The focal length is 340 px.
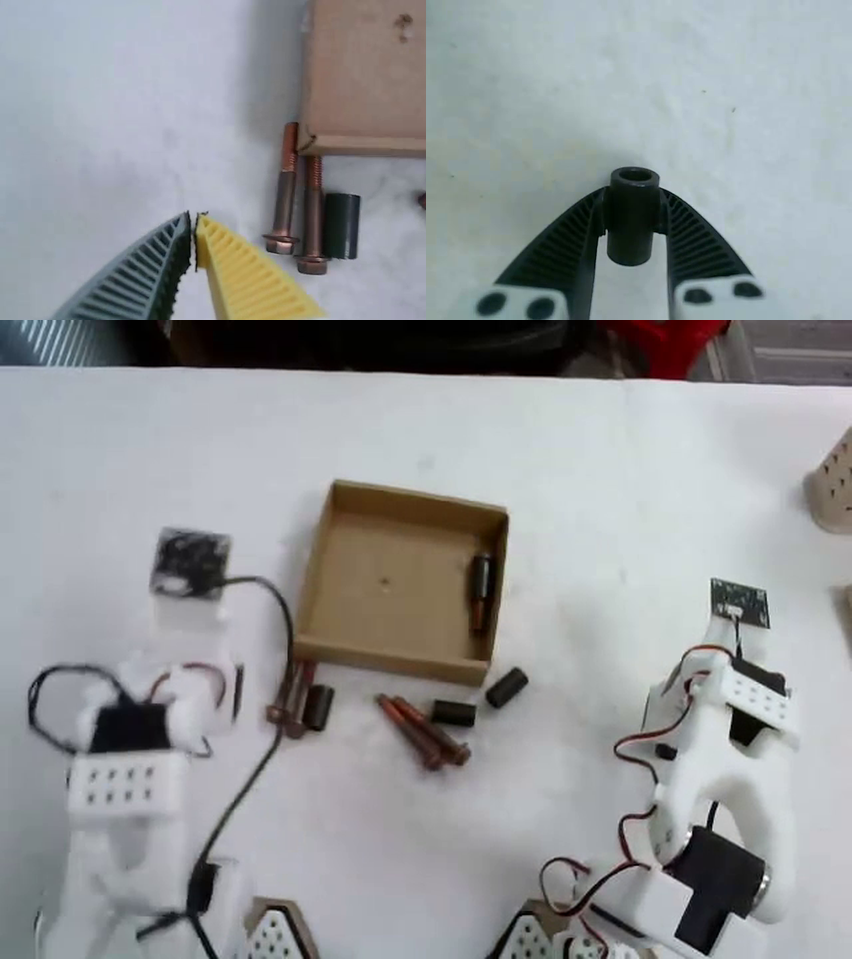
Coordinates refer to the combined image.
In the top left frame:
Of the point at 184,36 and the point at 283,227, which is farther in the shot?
the point at 184,36

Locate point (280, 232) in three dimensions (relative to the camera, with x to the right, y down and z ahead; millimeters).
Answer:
(37, 39, 186)

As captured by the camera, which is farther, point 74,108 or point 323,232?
point 74,108

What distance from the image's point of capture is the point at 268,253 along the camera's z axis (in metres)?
0.199

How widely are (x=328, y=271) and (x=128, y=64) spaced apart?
18.0cm

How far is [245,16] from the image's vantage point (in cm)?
22.5

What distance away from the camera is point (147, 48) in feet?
0.751

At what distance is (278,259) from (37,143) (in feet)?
0.564

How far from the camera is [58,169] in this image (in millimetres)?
221

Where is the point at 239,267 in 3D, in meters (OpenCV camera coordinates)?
(0.008, 0.032, 0.101)

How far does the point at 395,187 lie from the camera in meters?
0.196

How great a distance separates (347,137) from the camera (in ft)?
0.523

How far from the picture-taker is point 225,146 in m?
0.212

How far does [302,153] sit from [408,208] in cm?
6.8

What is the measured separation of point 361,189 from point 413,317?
7.4 cm

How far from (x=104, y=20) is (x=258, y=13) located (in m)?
0.105

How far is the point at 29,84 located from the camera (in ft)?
0.768

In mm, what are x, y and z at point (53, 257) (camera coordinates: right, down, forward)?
(-100, 61, 213)

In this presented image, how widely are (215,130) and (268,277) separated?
13.0 centimetres

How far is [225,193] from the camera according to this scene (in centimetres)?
20.7

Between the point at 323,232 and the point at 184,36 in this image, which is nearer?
the point at 323,232
